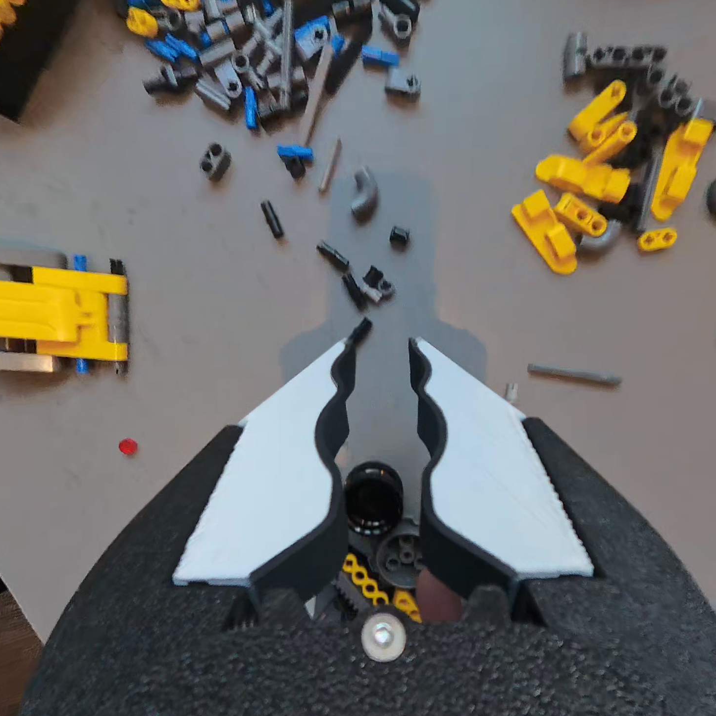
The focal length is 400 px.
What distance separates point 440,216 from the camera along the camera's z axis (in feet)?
0.605

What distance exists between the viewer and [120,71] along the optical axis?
19.4 cm

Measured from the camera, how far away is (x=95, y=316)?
0.198 m

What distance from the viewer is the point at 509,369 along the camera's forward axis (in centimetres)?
18.7

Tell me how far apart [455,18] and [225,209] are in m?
0.129

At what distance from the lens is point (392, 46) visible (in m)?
0.181

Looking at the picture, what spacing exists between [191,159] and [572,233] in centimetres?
17.7

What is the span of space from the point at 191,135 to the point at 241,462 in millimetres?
171

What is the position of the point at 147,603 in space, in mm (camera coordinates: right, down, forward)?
(-31, 37, 59)

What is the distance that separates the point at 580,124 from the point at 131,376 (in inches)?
9.33

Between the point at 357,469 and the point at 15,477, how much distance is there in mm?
182

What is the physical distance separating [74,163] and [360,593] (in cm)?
24.4

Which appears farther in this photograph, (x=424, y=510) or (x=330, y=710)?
(x=424, y=510)

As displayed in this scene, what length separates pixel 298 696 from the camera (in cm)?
4.4

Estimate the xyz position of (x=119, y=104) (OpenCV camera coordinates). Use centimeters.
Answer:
(-10.5, -11.2, 19.6)

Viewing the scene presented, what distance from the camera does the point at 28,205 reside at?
0.672 feet

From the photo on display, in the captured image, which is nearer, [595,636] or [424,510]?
[595,636]

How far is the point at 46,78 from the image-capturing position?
198mm

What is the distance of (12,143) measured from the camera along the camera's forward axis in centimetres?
20.3

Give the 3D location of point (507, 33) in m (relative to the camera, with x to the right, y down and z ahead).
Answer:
(0.065, -0.137, 0.175)
